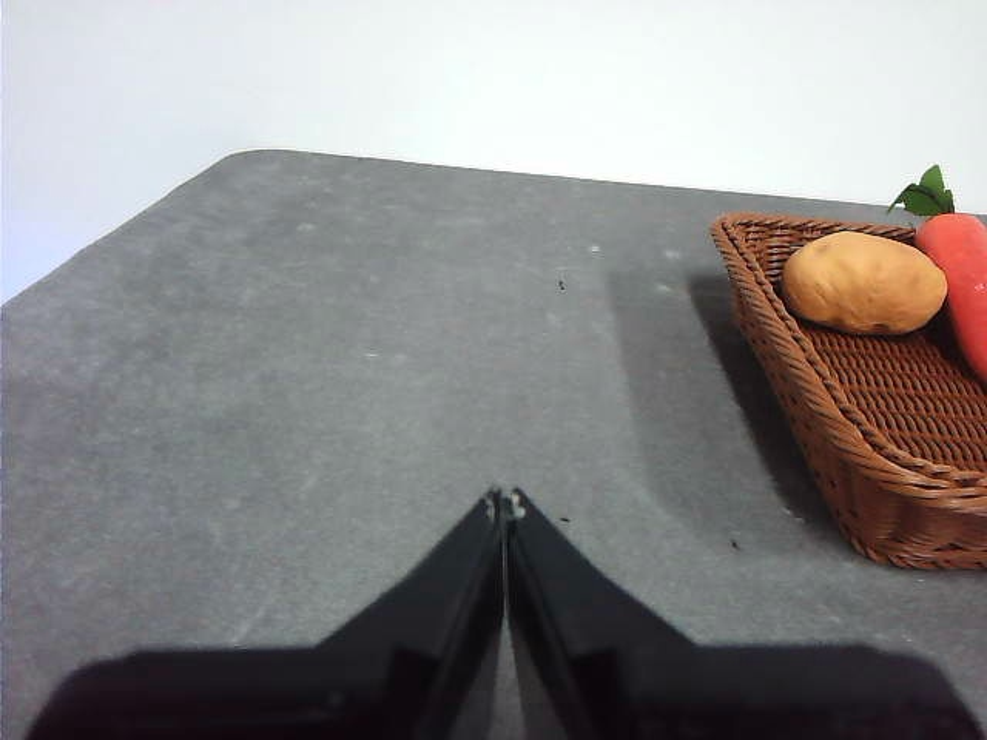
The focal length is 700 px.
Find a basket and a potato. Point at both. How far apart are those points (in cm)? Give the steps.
Basket: at (885, 412), depth ~ 37.4 cm
Potato: at (858, 284), depth ~ 41.7 cm
Gap in the image plane ~ 7.4 cm
Depth gap = 41.7 - 37.4 = 4.3 cm
Total distance = sqrt(gap in the image plane**2 + depth gap**2) = sqrt(7.4**2 + 4.3**2) = 8.6 cm
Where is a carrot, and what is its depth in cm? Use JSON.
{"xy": [950, 238], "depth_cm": 43.9}
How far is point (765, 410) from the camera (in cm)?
38.5
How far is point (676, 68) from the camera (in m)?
0.68
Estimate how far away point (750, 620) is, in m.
0.27
